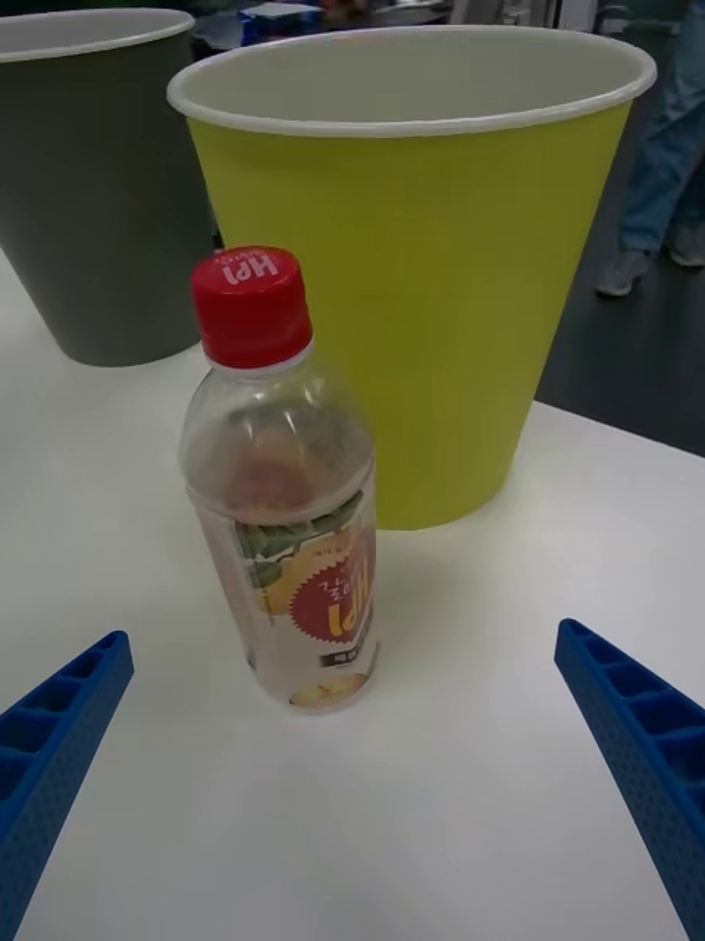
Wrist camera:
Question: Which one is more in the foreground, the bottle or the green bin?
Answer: the bottle

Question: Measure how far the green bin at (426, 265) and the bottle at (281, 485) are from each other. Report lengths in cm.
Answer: 11 centimeters

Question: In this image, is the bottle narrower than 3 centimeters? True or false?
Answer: false

